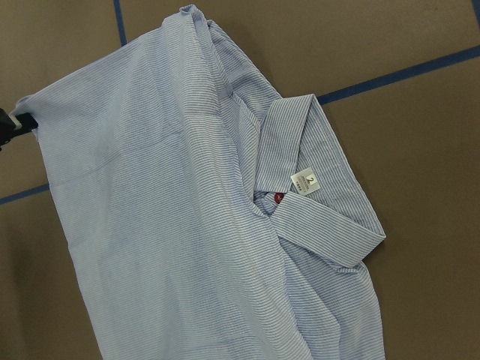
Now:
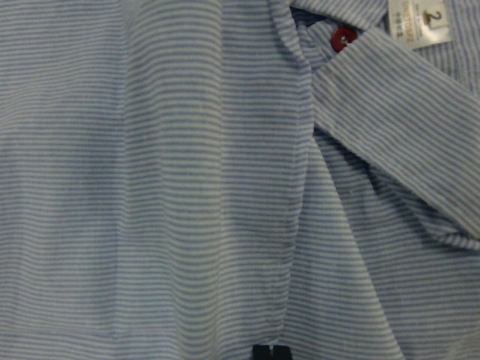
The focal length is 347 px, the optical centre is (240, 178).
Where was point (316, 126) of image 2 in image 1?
[278, 235]
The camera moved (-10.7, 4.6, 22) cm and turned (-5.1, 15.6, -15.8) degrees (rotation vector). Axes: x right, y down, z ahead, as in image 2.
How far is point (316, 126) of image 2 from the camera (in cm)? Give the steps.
Same point in image 1: (278, 235)
Lens distortion: small
Without the rotation = (278, 235) rotated by (5.1, -15.6, 15.8) degrees = (171, 199)
Shift in x = 171 - 316 = -145 px
Pixels from centre = 171 - 240 = -69 px
Depth = (focal length * move right - pixels from centre * move ahead) / shift = (347 * (-10.7) - (-69) * 22) / (-145) = (-3712.9 - (-1518)) / (-145) = -2194.9 / (-145) = 15.1 cm
